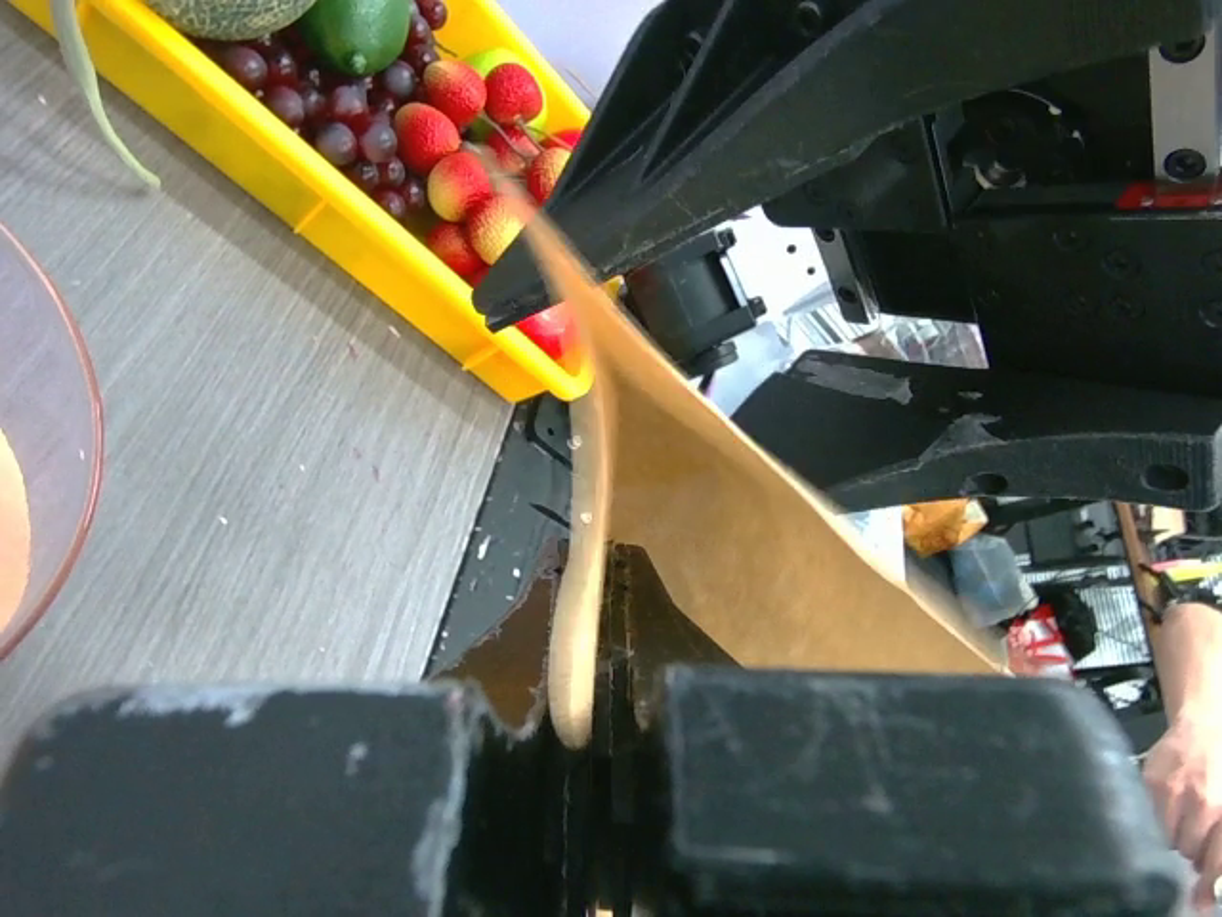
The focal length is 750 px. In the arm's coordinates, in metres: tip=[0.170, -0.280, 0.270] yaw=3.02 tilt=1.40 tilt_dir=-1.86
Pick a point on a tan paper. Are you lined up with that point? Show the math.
Tan paper: pixel (757, 562)
Where the gripper would land if lowered straight down: (595, 554)
Gap right in the picture ≈ 0.006 m
Gap up in the picture ≈ -0.009 m
Picture right, in the arm's axes = (cos(yaw), sin(yaw)) = (cos(3.02), sin(3.02)) = (-0.993, 0.121)
Picture up, in the arm's axes = (-sin(yaw), cos(yaw)) = (-0.121, -0.993)
Move = gap right × picture right + gap up × picture up = 0.006 × (-0.993, 0.121) + (-0.009) × (-0.121, -0.993) = (-0.005, 0.010) m
Target = tip + move = (0.170, -0.280) + (-0.005, 0.010) = (0.165, -0.270) m
Length of the move = √((-0.005)² + 0.010²) = 0.011 m
Lined up (within 0.02 m)? 0.011 < 0.02, so yes
